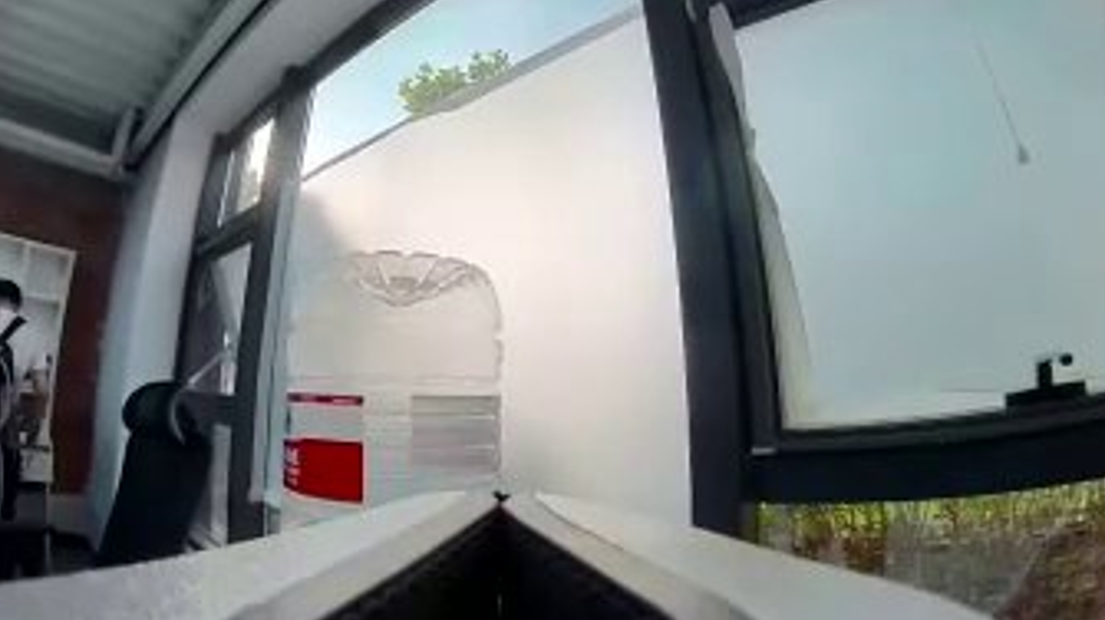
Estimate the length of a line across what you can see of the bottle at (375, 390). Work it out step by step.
Physical size ≈ 21.4 cm
Endpoints: (288, 390), (499, 390)
Apparent size = 499 − 288 = 211 px
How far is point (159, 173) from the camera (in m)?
2.442
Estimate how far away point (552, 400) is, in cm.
96.1
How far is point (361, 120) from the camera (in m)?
1.741
